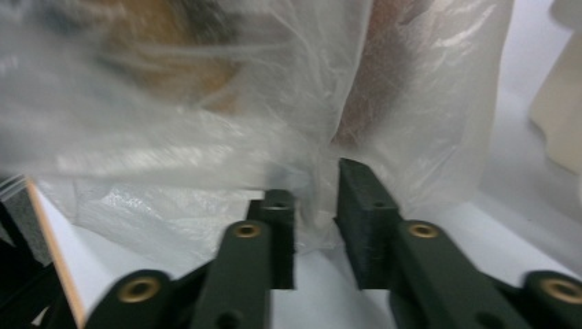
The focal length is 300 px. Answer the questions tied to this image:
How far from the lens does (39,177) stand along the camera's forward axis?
0.130m

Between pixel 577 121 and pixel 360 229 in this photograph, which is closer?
pixel 360 229

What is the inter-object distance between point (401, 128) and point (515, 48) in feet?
0.349

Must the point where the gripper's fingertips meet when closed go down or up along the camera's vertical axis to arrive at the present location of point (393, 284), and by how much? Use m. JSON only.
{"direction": "down", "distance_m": 0.021}

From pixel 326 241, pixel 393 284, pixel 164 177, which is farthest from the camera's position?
pixel 164 177

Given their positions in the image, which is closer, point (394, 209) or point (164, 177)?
point (394, 209)

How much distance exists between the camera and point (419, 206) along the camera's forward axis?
3.59 inches

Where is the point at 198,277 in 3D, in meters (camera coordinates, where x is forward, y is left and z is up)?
(0.062, 0.019, -0.024)

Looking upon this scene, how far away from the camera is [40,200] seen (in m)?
0.133

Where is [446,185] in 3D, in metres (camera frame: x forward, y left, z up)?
(0.091, -0.048, -0.007)

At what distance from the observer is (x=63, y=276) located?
12.2cm

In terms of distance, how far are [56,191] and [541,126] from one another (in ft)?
0.645

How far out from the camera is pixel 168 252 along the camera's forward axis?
3.92 inches

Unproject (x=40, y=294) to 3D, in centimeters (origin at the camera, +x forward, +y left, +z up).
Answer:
(31.6, 26.6, -13.9)

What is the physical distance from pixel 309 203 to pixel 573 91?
9.7 centimetres

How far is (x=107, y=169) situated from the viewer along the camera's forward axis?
0.381ft

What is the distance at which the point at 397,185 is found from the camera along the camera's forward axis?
93 mm

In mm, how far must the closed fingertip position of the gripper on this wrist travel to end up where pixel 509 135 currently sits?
85

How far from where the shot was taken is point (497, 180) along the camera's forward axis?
0.113 m

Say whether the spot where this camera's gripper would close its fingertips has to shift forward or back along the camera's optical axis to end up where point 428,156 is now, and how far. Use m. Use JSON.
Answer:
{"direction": "back", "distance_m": 0.022}

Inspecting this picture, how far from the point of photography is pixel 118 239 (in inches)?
4.19

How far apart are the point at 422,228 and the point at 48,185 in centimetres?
14.4

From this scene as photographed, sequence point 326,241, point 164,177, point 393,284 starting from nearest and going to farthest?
point 393,284
point 326,241
point 164,177

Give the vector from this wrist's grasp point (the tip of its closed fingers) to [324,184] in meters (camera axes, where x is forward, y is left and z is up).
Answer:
(-0.018, -0.002, 0.000)

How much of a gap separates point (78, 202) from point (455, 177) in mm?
135
